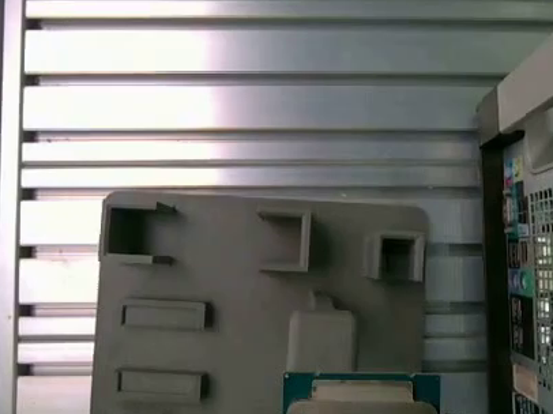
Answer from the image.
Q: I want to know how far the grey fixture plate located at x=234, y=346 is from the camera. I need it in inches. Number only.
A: 14.2
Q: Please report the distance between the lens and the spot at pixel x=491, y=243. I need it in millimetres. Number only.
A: 342
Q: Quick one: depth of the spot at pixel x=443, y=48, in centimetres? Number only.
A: 37.4
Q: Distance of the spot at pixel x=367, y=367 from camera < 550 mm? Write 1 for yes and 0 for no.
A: 1
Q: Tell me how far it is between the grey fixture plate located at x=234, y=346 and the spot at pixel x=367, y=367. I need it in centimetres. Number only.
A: 8.9
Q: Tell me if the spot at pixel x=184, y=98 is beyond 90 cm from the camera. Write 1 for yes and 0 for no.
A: 0
